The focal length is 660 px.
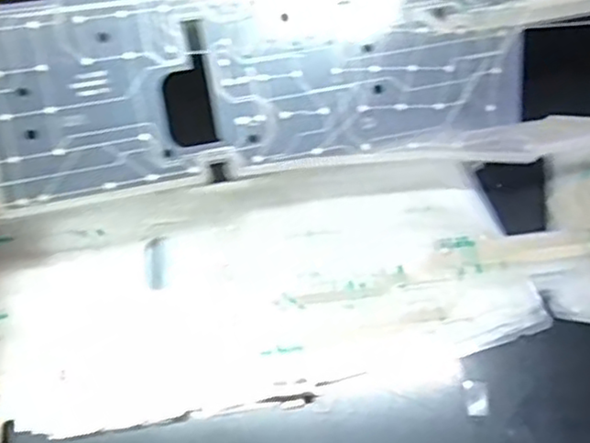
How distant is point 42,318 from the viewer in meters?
0.312

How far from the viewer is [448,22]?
0.304m

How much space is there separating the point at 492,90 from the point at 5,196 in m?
0.224

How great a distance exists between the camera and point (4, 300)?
1.036 ft

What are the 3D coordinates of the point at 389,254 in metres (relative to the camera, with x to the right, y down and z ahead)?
(0.046, 0.015, 0.318)

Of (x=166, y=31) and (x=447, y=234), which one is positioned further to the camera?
(x=447, y=234)

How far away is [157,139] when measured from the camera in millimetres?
291

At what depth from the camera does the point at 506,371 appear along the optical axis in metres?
0.298

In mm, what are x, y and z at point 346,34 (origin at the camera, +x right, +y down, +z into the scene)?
(24, -87, 299)

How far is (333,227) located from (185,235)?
2.83 inches

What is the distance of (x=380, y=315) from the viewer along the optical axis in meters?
0.305

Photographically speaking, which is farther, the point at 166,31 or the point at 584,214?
the point at 584,214

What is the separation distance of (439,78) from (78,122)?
6.50 inches

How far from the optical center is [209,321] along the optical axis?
30.7 centimetres

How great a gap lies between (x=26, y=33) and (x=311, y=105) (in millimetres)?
127

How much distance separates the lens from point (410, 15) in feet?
0.988

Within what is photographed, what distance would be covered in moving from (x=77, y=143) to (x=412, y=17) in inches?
6.39

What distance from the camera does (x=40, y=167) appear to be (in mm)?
285

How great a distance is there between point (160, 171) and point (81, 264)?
6.7cm

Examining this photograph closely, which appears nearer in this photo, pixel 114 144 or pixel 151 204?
pixel 114 144

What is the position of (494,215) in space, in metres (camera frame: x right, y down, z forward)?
(0.100, -0.004, 0.328)
